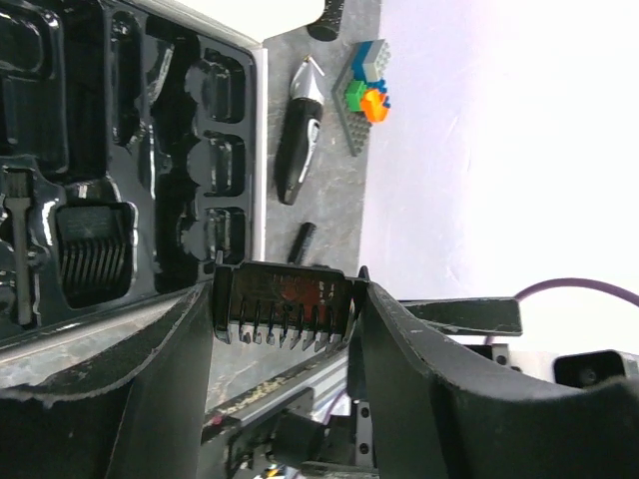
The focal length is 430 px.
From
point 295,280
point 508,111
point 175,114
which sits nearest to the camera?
point 295,280

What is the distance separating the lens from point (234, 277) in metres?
0.14

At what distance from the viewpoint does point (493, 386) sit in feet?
0.22

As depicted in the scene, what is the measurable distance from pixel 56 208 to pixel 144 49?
11.7 centimetres

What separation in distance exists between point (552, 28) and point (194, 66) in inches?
24.57

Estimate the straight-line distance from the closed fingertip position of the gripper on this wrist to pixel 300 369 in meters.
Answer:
0.51

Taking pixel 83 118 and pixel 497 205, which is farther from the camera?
pixel 497 205

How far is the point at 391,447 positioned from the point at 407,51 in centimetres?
79.7

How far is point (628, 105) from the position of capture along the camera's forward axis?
0.65 m

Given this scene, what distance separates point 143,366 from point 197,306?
0.129 feet

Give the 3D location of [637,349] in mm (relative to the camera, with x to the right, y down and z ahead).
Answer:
(464, 162, 654)

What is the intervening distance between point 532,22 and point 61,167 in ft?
2.41

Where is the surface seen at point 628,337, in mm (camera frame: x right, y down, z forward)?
(454, 145, 658)

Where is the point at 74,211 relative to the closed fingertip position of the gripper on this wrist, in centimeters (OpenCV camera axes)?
(-13.3, -3.6, 9.5)

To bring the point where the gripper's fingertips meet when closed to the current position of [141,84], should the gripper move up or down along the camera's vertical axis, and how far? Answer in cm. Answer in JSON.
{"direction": "up", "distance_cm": 11.9}

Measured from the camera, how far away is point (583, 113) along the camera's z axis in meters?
0.68

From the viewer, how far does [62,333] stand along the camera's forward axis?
23.5 centimetres

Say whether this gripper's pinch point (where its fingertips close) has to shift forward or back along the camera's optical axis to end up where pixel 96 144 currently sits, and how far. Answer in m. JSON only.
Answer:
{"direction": "forward", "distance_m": 0.106}

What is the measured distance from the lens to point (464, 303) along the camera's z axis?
24.9cm

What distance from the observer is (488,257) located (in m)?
0.74

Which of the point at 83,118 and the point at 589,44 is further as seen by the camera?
the point at 589,44

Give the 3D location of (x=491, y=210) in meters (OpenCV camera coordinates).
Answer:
(0.284, -0.049, 0.734)

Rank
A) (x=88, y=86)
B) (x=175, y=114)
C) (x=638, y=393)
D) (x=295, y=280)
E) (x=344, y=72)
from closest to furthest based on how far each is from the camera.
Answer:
(x=638, y=393) < (x=295, y=280) < (x=88, y=86) < (x=175, y=114) < (x=344, y=72)

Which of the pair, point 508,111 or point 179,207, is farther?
point 508,111

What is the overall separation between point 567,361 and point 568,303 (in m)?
0.51

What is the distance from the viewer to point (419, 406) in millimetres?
85

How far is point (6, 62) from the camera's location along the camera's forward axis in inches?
9.06
